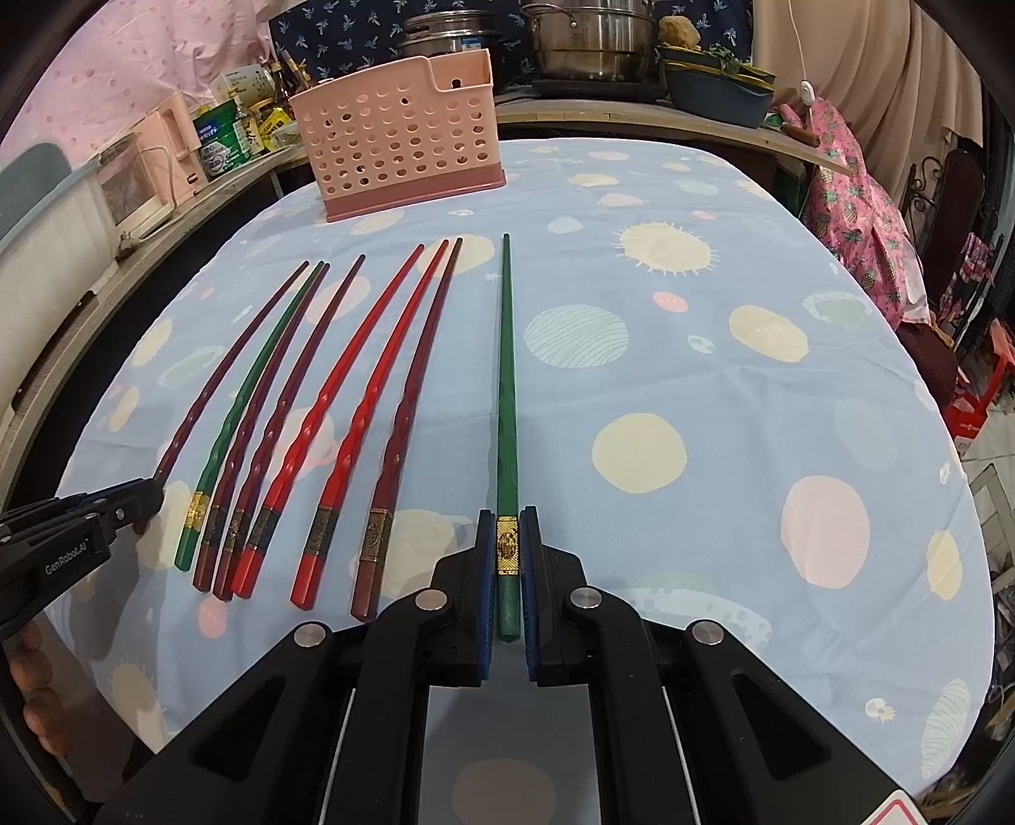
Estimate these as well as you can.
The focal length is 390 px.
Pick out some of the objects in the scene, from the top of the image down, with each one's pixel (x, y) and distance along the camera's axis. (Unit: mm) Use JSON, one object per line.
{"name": "pink plastic basket", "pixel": [405, 131], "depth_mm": 267}
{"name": "red chopstick", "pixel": [255, 548], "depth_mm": 128}
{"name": "red chopstick", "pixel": [307, 580], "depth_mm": 120}
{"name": "red chopstick", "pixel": [366, 590], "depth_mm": 117}

